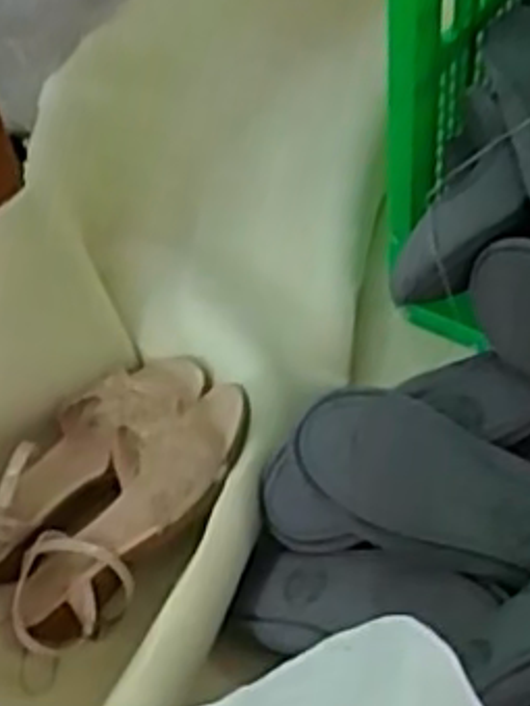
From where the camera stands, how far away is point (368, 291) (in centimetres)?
105.8

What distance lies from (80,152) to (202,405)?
366mm

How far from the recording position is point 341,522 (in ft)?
2.629

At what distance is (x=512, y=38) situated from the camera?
91.0cm

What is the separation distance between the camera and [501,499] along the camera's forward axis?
0.785m

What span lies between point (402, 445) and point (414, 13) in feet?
1.001

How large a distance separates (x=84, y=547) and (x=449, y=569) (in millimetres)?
278

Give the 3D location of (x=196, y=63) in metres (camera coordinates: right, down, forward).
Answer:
(-0.072, -0.305, 1.300)

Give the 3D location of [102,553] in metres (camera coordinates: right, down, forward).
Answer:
(-0.122, 0.151, 0.871)

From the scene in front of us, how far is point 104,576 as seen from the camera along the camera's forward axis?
2.879 feet

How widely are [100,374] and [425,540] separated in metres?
0.321

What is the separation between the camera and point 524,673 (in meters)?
0.682

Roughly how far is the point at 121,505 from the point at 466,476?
279 millimetres

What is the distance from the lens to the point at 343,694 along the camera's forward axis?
15.80 inches

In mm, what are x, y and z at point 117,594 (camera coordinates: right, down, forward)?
(-113, 185, 880)

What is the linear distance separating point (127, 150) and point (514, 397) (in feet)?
1.656

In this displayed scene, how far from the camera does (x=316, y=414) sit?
797 millimetres

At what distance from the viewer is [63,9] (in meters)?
1.309
